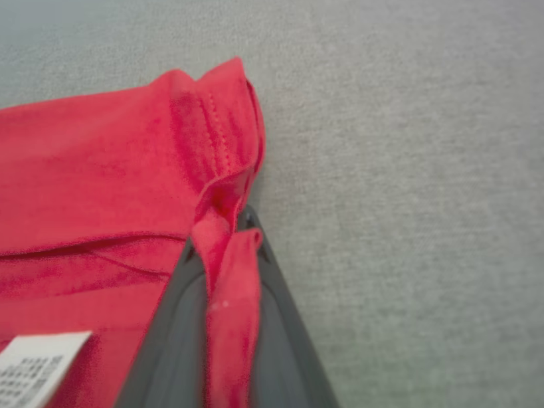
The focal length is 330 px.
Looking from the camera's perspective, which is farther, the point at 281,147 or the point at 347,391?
the point at 281,147

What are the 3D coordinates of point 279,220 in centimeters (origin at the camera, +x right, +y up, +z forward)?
(0.3, -0.6, 11.5)

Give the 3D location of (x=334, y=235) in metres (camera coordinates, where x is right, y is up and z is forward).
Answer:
(0.020, -0.010, 0.112)

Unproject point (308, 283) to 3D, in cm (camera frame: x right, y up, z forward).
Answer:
(1.1, -2.5, 10.4)

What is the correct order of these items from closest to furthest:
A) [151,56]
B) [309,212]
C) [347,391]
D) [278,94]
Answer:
[347,391], [309,212], [278,94], [151,56]

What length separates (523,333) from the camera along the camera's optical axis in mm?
94

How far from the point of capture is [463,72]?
152mm

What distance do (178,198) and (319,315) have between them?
0.06 m

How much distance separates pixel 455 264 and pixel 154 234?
96mm

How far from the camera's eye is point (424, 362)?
0.303ft

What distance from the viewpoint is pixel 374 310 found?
0.10m

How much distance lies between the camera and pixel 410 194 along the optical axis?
119mm

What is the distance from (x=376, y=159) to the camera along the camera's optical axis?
0.417ft

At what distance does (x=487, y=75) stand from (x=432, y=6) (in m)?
0.07

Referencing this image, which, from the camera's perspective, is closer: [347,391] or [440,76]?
[347,391]

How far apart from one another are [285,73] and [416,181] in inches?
3.18

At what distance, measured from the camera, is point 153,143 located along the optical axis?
123 mm

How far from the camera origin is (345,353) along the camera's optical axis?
3.71 inches

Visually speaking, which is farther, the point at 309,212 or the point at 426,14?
the point at 426,14

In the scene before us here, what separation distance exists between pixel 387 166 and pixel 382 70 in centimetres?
5.8

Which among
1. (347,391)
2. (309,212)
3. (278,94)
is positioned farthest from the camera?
(278,94)

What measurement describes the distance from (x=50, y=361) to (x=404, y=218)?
0.12m

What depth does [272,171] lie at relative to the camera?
12.6 cm
